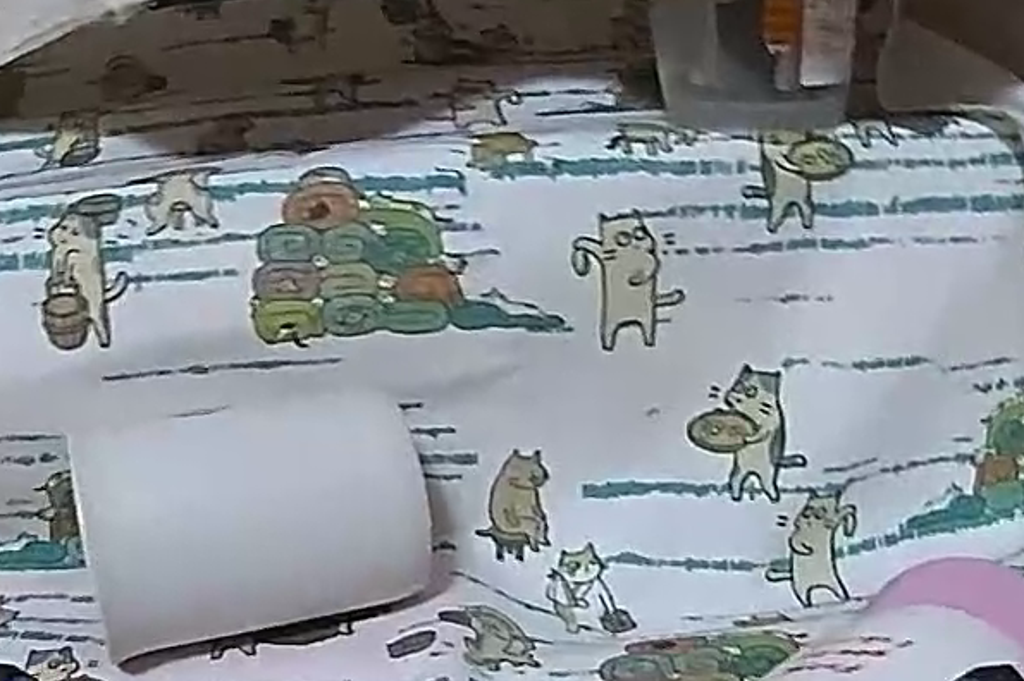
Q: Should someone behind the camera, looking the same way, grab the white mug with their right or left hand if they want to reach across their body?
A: Right.
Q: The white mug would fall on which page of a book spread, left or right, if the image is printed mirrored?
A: Right.
